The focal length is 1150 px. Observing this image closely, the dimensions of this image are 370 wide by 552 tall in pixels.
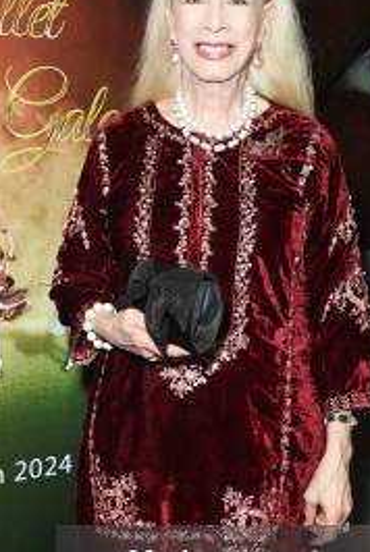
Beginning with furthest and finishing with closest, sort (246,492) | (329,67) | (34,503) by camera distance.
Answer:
(329,67) > (34,503) > (246,492)

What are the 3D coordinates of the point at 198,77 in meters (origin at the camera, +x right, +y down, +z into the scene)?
(0.02, -0.32, 1.88)

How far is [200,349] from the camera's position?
1.70 meters

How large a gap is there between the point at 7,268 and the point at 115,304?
536 millimetres

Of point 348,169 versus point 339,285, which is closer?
point 339,285

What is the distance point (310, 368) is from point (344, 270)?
0.17m

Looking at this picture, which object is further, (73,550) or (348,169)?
(348,169)

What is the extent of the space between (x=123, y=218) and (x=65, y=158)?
502 mm

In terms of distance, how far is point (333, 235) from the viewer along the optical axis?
1903 millimetres

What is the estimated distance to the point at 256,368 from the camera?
1.84 metres

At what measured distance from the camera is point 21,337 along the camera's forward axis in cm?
236

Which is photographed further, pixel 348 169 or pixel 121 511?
pixel 348 169

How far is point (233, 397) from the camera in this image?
72.3 inches

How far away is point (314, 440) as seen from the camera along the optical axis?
74.7 inches

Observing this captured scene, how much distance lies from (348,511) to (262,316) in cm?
38

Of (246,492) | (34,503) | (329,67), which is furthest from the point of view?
(329,67)

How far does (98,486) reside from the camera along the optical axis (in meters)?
1.89

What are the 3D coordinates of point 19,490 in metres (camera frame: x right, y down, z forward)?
(-0.35, 0.46, 2.41)

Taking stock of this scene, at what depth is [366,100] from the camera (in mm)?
3129

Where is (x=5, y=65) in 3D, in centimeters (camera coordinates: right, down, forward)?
(-35, -40, 224)

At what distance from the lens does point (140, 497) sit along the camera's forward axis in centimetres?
186

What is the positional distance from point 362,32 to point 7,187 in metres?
1.22

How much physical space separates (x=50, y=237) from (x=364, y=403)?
786mm
